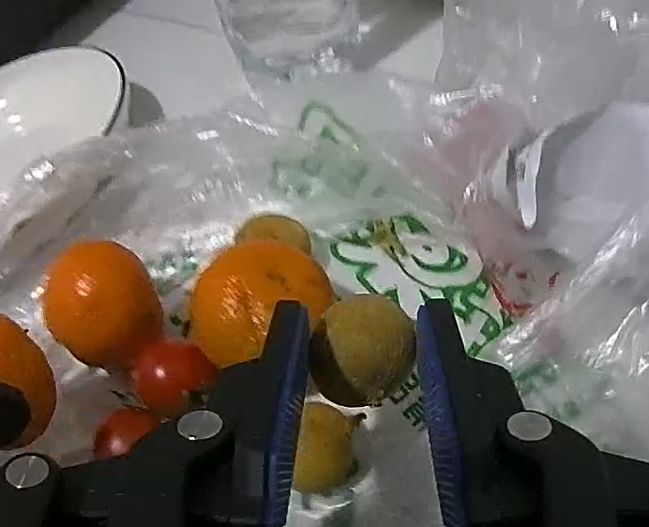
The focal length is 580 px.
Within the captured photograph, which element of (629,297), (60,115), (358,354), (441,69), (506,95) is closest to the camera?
(358,354)

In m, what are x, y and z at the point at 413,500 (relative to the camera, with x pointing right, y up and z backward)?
(0.024, -0.068, -0.153)

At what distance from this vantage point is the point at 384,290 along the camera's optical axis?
0.199 m

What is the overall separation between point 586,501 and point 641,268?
0.093 metres

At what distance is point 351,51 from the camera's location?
10.67 inches

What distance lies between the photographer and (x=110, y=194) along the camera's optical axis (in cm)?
20.6

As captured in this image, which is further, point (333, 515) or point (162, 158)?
point (162, 158)

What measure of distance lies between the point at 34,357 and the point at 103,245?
0.052 m

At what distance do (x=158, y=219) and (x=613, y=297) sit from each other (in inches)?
6.49

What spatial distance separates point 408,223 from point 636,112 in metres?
0.093

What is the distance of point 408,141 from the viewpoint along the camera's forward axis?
7.05 inches

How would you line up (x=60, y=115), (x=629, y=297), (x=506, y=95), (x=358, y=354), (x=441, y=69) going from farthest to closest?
1. (x=60, y=115)
2. (x=441, y=69)
3. (x=506, y=95)
4. (x=629, y=297)
5. (x=358, y=354)

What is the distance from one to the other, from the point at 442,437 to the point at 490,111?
0.108 metres

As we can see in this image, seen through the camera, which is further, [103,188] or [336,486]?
[103,188]

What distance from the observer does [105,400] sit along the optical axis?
19.1 centimetres

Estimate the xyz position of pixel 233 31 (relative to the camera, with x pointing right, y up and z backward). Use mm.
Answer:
(-46, 112, -264)

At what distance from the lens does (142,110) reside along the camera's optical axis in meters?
0.301

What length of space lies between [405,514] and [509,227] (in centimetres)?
9.1

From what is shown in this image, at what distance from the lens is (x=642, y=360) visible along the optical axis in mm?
143

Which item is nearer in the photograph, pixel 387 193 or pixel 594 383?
pixel 594 383

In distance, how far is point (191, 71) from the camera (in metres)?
0.317

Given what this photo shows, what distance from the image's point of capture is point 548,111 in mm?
156

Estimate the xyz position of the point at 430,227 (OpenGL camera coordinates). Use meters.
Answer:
(0.038, 0.013, -0.209)
